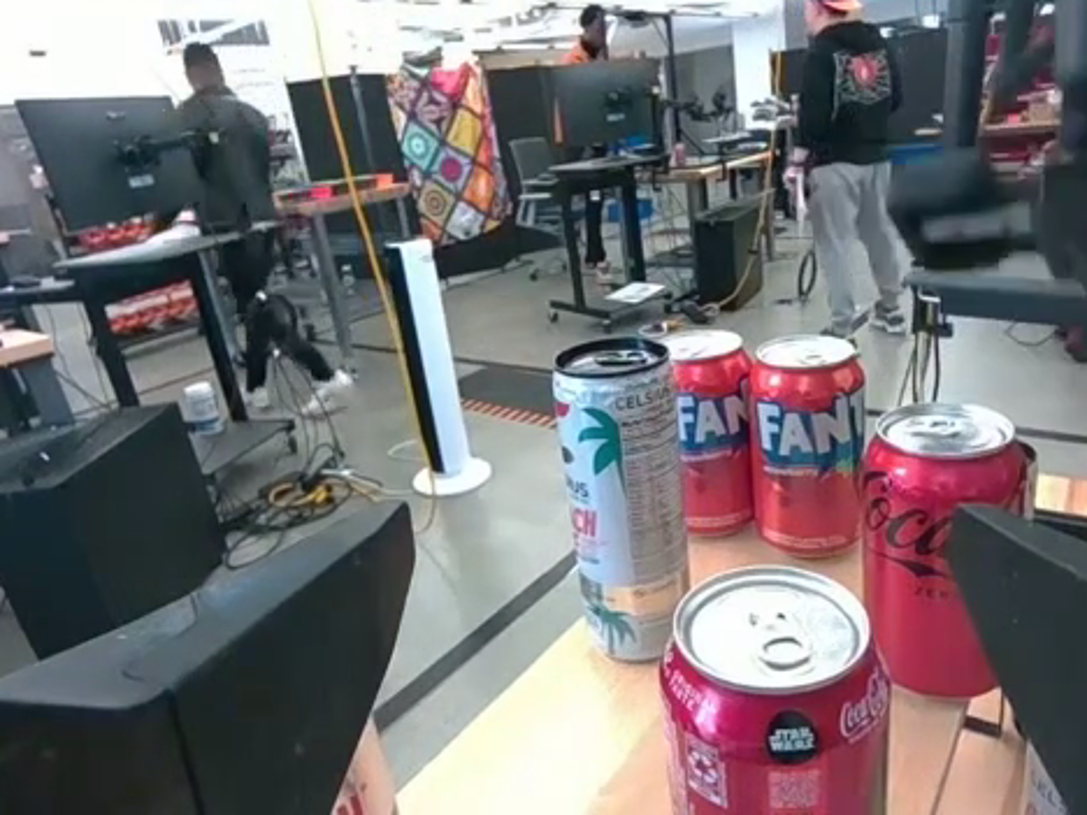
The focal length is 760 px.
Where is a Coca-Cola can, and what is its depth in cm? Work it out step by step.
Pixel: (772, 697)
Endpoints: (663, 689), (890, 689)
Size in the image = 890 - 663 = 227 px
Actual size ≈ 6.2 cm
Distance = focal length × actual size / size in the image = 760 × 6.2 / 227 = 20.8 cm
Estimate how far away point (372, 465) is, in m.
3.07
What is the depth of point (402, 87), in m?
5.35
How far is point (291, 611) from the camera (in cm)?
7.4
